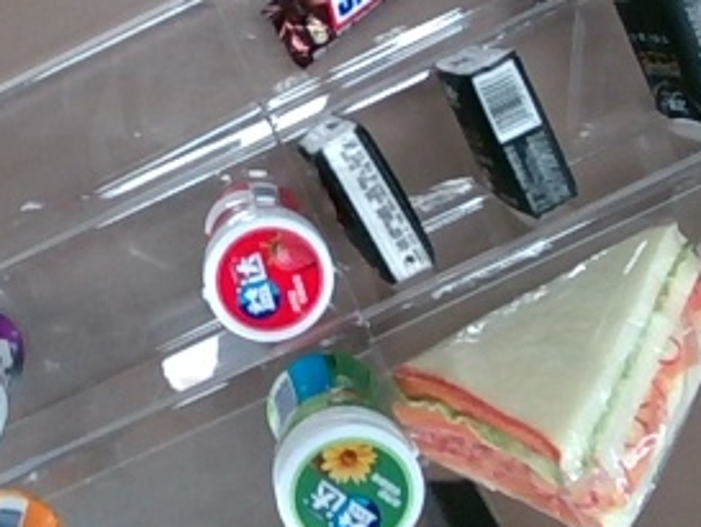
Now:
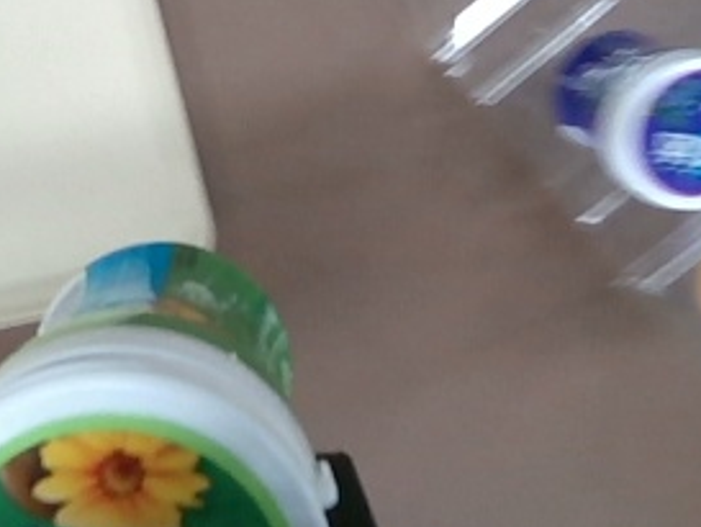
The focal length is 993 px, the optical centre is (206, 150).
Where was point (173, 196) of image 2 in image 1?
out of view
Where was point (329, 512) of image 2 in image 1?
on the gripper
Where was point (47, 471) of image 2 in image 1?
out of view
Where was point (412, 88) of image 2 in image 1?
out of view
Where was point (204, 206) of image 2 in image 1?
out of view
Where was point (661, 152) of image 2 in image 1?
out of view
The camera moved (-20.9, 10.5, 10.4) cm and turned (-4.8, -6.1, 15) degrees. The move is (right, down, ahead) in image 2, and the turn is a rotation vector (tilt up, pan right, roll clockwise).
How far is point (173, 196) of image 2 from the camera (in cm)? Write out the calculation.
In image 1: out of view, so can't triangulate
Estimated depth ≈ 52.2 cm
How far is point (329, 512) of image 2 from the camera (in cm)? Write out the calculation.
In image 1: it moves with the camera, so can't triangulate
Estimated depth ≈ 12.6 cm
